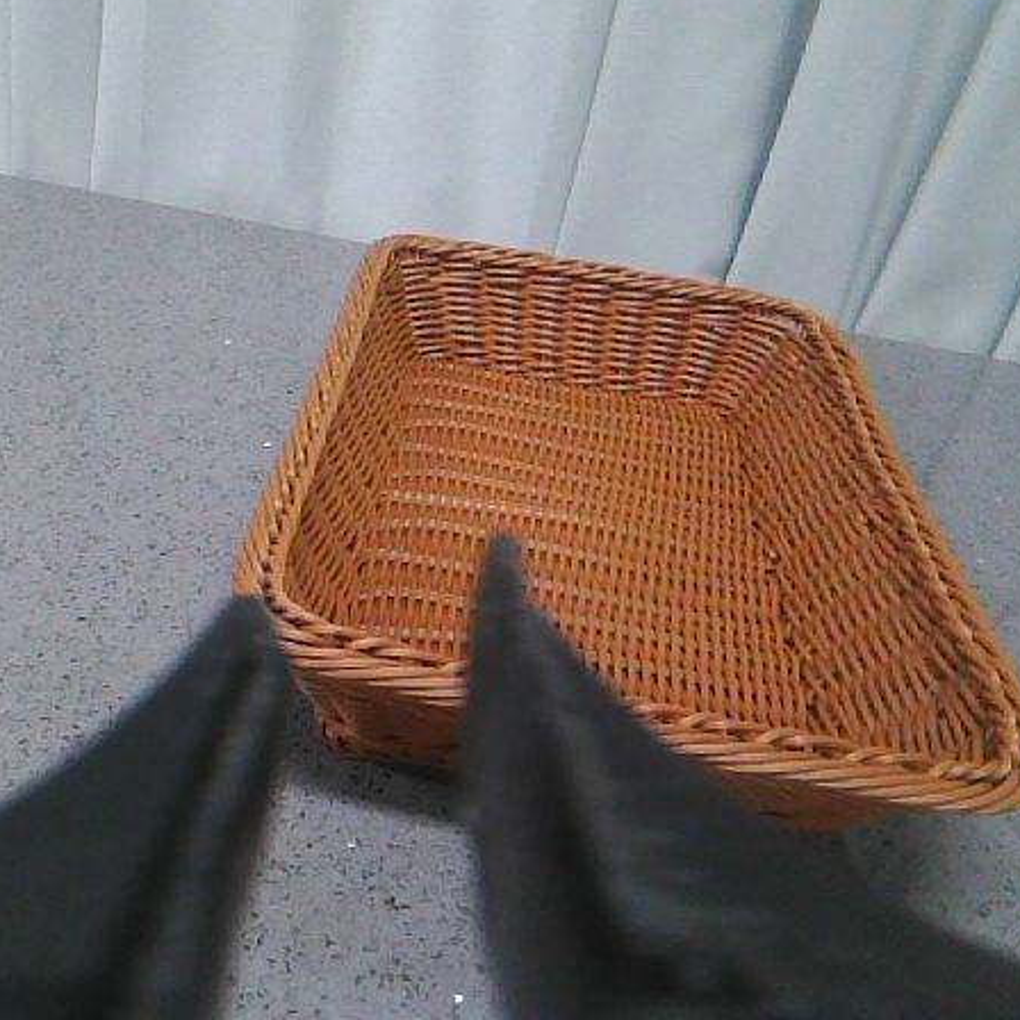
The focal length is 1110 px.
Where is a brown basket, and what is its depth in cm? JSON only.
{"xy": [684, 451], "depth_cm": 55.3}
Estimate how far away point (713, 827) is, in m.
0.077
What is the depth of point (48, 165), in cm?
75.0
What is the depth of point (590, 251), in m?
0.743
